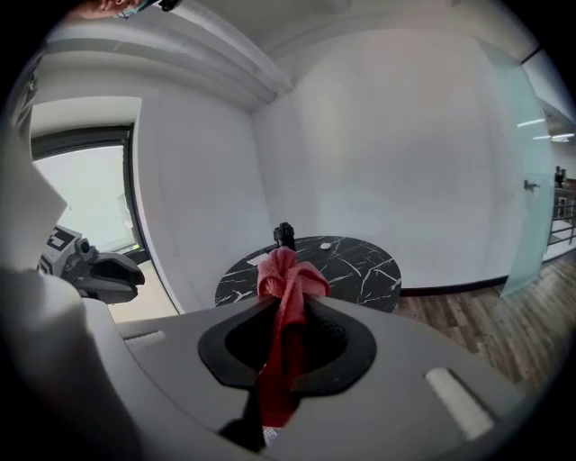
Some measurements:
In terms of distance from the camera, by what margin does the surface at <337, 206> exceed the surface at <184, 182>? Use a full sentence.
From the camera, the surface at <337, 206> is more distant than the surface at <184, 182> by 35.8 centimetres.

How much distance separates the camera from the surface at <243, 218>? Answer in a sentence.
The distance between the camera and the surface at <243, 218> comes out to 107.3 centimetres.

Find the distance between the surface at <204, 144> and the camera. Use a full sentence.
Judging by eye, the surface at <204, 144> is 76.2 centimetres from the camera.

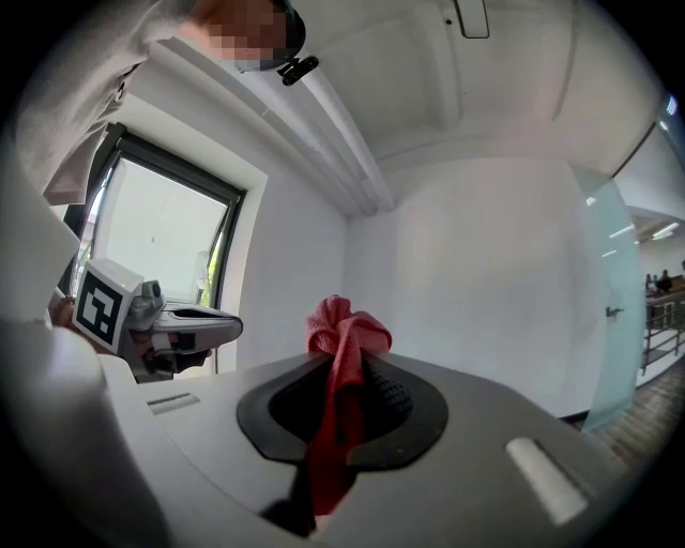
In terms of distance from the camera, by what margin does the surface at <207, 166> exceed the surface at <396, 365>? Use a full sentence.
From the camera, the surface at <207, 166> is more distant than the surface at <396, 365> by 60.5 centimetres.

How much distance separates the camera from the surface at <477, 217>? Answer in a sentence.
The distance between the camera and the surface at <477, 217> comes out to 103.5 centimetres.

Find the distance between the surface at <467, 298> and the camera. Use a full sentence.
Judging by eye, the surface at <467, 298> is 100.8 centimetres from the camera.

